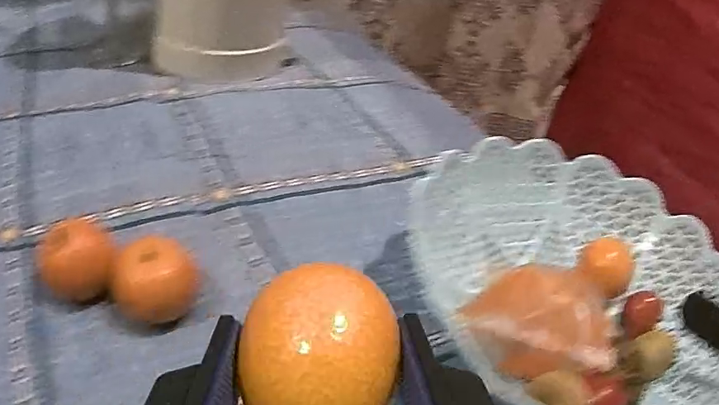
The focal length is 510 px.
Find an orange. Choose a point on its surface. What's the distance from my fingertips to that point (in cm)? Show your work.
Where the fingertips would meet: pixel (316, 329), depth ≈ 13.1 cm
Orange: pixel (316, 352), depth ≈ 9.8 cm
Forward = object depth − fingertip depth = 9.8 − 13.1 = -3.3 cm
Right of the fingertips ≈ 0.0 cm
Down from the fingertips ≈ -0.4 cm
Distance = √(forward² + right² + down²) = √((-3.3)² + 0.0² + (-0.4)²) = 3.3 cm
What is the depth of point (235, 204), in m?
0.291
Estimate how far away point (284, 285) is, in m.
0.110
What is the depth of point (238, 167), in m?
0.318
